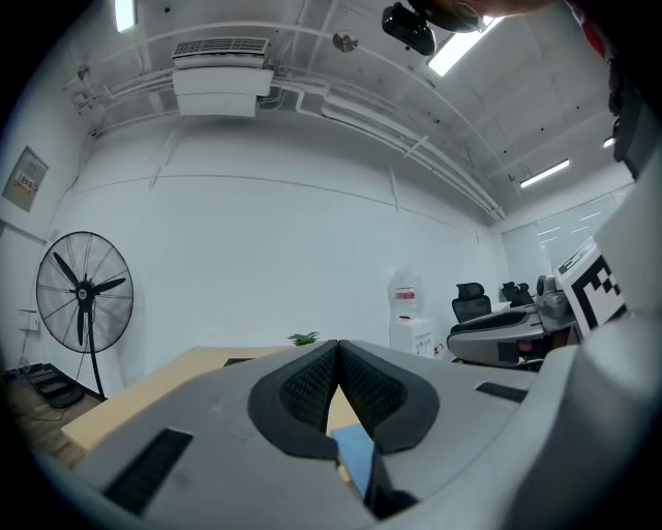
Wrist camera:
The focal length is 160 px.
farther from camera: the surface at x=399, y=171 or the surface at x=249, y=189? the surface at x=399, y=171
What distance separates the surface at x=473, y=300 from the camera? 1.2 m
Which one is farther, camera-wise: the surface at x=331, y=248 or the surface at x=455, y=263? the surface at x=455, y=263
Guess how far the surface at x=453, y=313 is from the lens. 1.8 m
